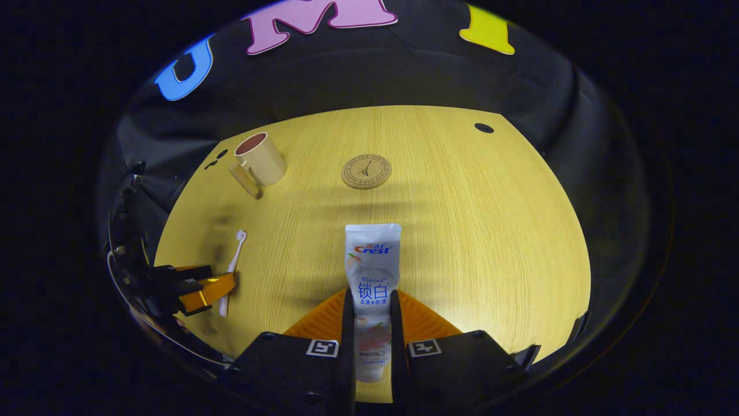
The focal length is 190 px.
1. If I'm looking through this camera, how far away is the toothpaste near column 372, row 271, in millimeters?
The camera is 136 mm from the toothpaste near column 372, row 271.
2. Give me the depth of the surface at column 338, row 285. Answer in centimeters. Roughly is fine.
I'd estimate 23 cm.
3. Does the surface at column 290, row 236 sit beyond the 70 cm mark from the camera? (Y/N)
N
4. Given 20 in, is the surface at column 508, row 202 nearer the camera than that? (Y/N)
Y
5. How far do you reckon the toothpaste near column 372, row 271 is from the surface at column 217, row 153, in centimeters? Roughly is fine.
Best guess: 74 cm.
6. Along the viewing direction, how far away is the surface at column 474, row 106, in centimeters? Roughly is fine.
I'd say 44 cm.
